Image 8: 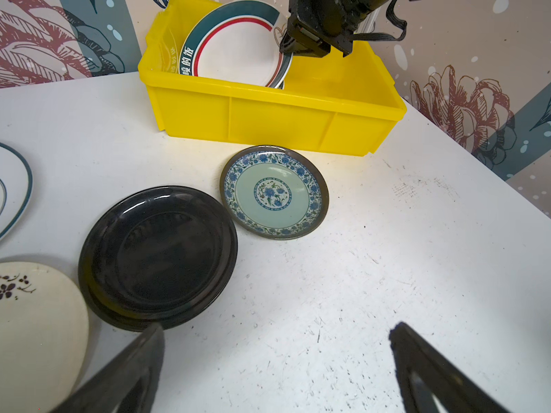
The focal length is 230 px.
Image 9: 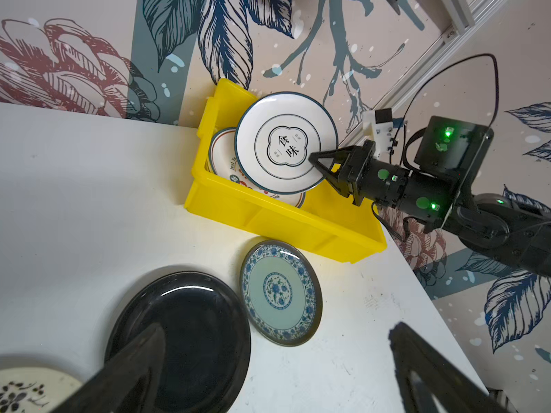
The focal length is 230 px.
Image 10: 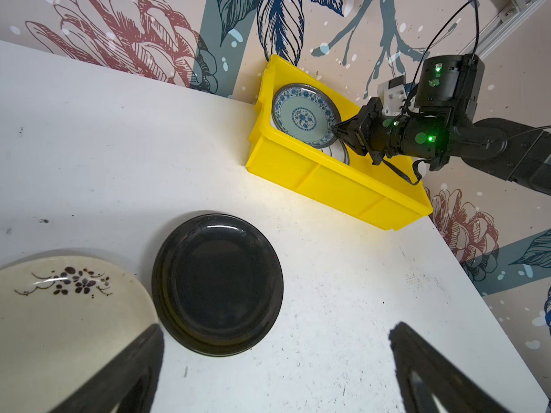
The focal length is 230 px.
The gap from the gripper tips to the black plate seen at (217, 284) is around 194mm.
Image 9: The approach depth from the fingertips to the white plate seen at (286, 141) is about 355mm.
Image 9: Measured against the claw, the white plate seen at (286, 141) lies right.
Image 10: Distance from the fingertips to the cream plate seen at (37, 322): 218mm.
